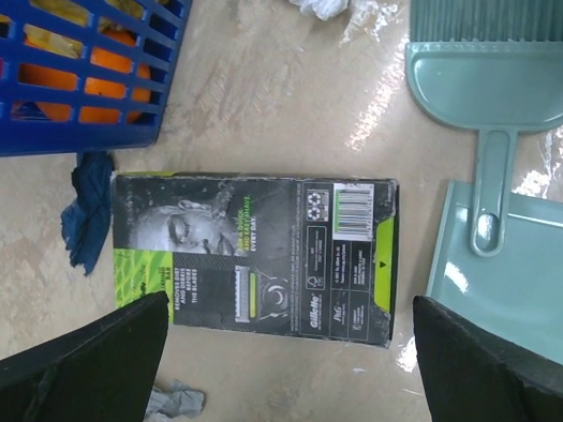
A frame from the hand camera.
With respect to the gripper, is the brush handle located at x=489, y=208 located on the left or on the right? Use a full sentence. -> To center on the brush handle located at x=489, y=208, the arm must translate right.
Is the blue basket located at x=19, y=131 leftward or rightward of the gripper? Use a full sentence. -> In this image, the blue basket located at x=19, y=131 sits on the gripper's left.
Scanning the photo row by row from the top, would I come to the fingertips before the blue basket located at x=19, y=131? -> No.
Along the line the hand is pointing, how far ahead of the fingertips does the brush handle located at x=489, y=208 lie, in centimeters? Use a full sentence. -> In the gripper's forward direction, the gap from the tips to the brush handle located at x=489, y=208 measures 11.2 centimeters.
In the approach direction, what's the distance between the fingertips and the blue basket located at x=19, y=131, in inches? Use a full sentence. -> The forward offset of the blue basket located at x=19, y=131 from the gripper's fingertips along the gripper's pointing direction is 3.1 inches.
